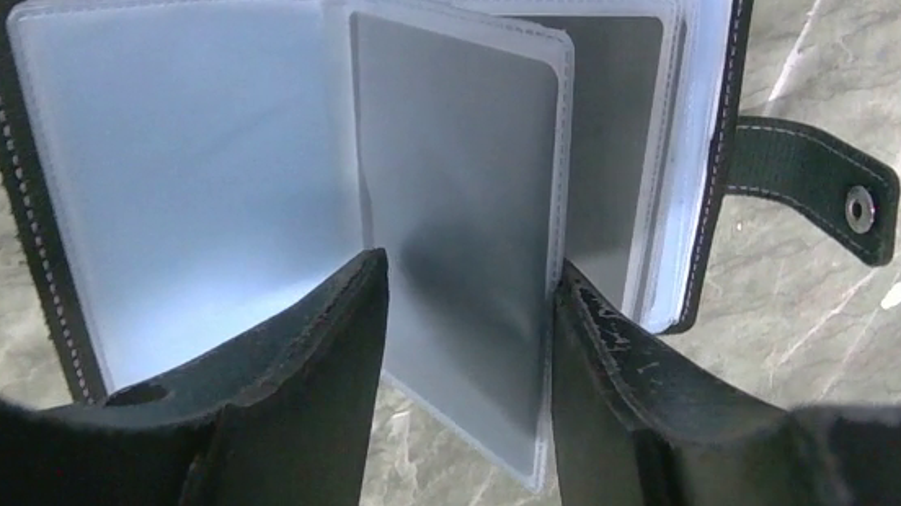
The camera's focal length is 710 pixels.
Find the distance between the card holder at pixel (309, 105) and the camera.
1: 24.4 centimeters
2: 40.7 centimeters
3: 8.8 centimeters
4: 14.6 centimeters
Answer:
4
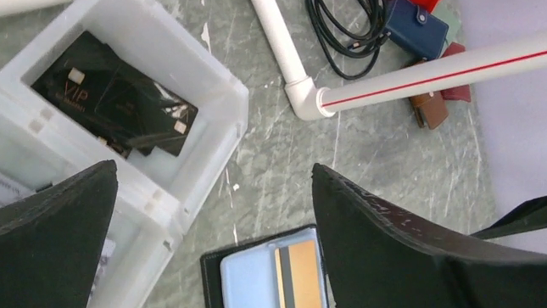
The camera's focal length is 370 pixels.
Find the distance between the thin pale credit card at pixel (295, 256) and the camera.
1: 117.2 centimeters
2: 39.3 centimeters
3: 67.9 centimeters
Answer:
2
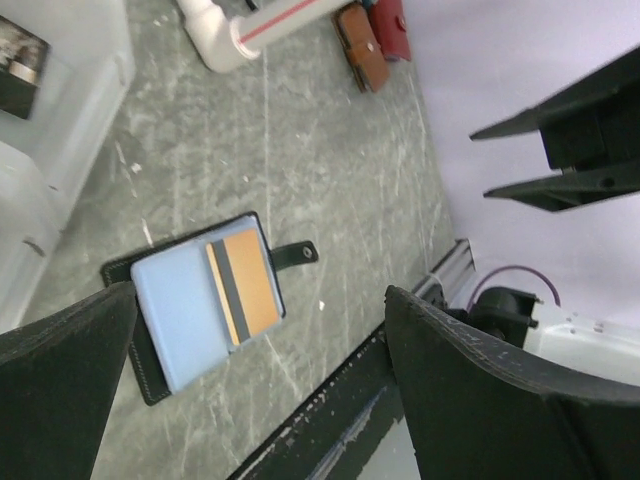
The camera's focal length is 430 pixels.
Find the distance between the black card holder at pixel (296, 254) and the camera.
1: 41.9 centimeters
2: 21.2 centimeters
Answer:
1
